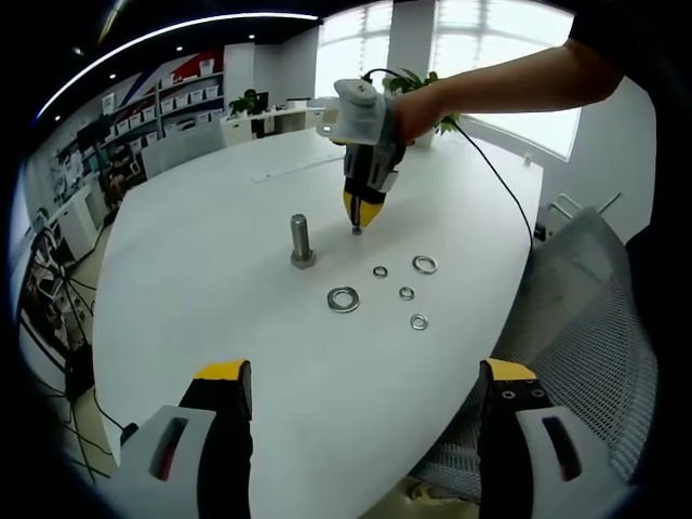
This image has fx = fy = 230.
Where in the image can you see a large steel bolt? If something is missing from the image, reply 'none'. <301, 241>
